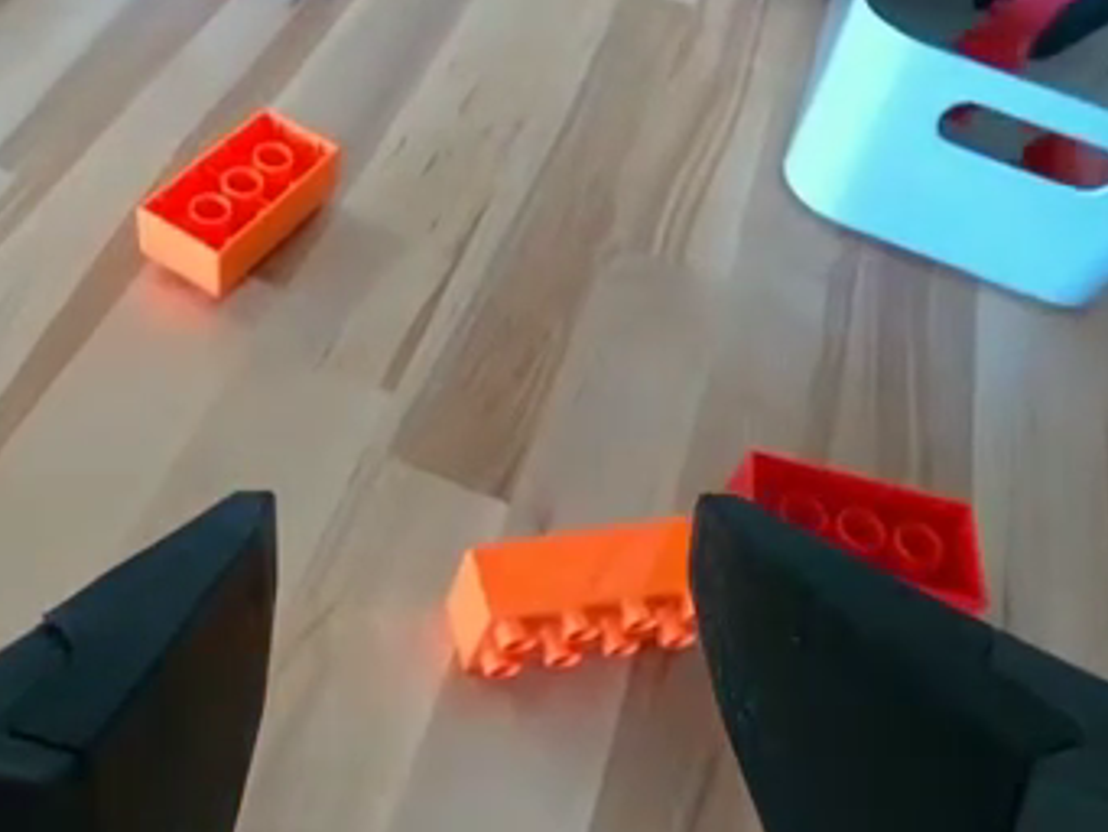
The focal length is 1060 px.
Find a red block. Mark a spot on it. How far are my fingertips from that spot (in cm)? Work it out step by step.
Where the fingertips would meet: at (505, 548), depth ≈ 11.0 cm
Red block: at (901, 528), depth ≈ 28.5 cm
Ahead = object depth - fingertip depth = 28.5 - 11.0 = 17.5 cm
Right of the fingertips ≈ 12.4 cm
Down from the fingertips ≈ 2.5 cm
Straight-line distance = √(ahead² + right² + down²) = √(17.5² + 12.4² + 2.5²) = 21.6 cm
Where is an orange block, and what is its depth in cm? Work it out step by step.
Position in the image: (238, 203)
Edge pixels: (202, 157), (281, 243)
Size in pixels = √((281 - 202)² + (243 - 157)²) = 117 px
Actual size ≈ 3.8 cm
Depth = focal length · actual size / size in pixels = 1060 · 3.8 / 117 = 34.4 cm
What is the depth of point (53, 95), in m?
0.38
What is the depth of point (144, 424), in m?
0.30
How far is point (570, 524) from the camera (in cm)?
29.6
